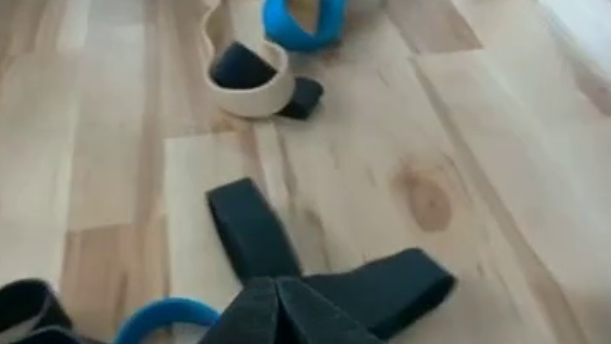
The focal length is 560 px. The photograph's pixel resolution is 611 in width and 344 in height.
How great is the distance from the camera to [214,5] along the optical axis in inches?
13.01

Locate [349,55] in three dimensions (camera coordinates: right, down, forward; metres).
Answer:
(0.023, -0.063, 0.312)

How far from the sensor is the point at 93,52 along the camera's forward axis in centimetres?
30.8

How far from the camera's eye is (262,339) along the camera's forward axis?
0.076 meters

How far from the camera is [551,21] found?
340 mm

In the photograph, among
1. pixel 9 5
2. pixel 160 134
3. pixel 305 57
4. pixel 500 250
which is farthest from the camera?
pixel 9 5

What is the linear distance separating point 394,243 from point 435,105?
0.296 feet

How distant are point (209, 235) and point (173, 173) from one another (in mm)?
40

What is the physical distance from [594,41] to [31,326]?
314mm

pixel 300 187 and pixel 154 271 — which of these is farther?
pixel 300 187

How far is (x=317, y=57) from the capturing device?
310 millimetres

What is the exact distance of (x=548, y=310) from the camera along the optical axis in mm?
208

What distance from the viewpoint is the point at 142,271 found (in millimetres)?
209

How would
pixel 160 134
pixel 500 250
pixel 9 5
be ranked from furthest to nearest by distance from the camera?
1. pixel 9 5
2. pixel 160 134
3. pixel 500 250

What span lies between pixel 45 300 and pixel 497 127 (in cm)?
21.3

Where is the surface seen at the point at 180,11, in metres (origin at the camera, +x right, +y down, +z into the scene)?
(-0.077, -0.099, 0.340)

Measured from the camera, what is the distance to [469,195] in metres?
0.245

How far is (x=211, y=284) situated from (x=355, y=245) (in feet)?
0.194

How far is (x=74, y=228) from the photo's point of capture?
222mm

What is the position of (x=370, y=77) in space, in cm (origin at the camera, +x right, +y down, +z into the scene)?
(3.2, -4.8, 29.8)

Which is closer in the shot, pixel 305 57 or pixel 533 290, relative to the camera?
pixel 533 290

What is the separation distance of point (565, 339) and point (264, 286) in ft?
0.471
